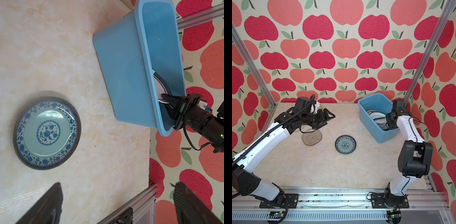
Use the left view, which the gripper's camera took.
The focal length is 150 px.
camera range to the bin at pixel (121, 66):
40.4 cm.
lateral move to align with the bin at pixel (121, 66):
Right by 1.1 cm.
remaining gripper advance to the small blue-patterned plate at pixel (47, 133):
21.8 cm.
